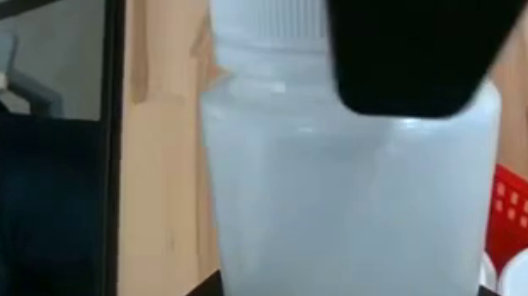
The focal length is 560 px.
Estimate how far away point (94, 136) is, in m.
0.41
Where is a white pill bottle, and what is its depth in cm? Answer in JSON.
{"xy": [353, 193], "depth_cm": 6.1}
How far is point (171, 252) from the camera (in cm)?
36.5
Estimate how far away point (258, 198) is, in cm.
6.4
